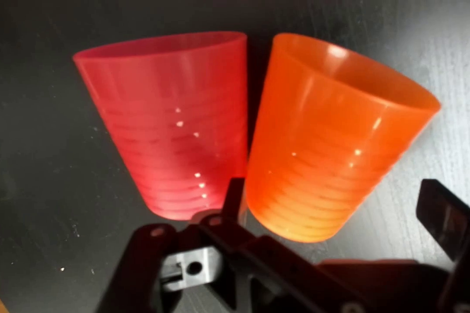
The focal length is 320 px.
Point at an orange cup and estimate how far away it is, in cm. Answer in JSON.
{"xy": [347, 112], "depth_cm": 11.2}
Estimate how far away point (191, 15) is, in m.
0.181
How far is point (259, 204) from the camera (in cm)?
15.3
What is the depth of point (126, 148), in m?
0.146
